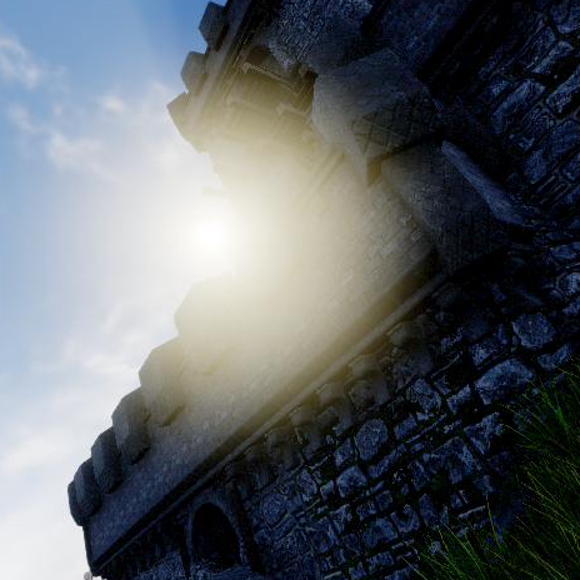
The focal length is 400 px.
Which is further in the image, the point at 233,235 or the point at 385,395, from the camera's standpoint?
the point at 233,235

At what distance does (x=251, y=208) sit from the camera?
787cm

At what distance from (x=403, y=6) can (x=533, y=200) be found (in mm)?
5539

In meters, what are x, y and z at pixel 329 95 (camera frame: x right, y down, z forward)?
(0.62, -3.03, 6.07)

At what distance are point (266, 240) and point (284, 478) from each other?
510 centimetres

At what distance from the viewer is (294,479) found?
27.9 ft

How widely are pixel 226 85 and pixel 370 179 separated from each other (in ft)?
45.1

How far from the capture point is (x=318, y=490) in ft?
26.1

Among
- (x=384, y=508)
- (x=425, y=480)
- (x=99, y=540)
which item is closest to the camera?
(x=425, y=480)

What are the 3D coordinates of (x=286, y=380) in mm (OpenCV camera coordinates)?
(-33, 1730, 7814)

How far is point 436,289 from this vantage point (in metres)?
5.49

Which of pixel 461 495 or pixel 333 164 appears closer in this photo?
pixel 461 495

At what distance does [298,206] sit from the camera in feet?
24.9

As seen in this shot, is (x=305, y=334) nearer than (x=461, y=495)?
No

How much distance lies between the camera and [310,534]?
814 centimetres

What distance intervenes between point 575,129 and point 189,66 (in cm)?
1879

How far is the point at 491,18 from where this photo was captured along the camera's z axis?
24.5 feet

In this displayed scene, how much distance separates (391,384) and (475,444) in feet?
5.02

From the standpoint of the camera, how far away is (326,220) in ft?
23.0

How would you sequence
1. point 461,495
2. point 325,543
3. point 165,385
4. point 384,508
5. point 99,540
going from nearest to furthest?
point 461,495 < point 384,508 < point 325,543 < point 165,385 < point 99,540

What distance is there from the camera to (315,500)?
801 centimetres

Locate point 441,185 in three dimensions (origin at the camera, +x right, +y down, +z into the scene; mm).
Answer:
(2164, -1487, 5459)

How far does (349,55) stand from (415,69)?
6.05 ft
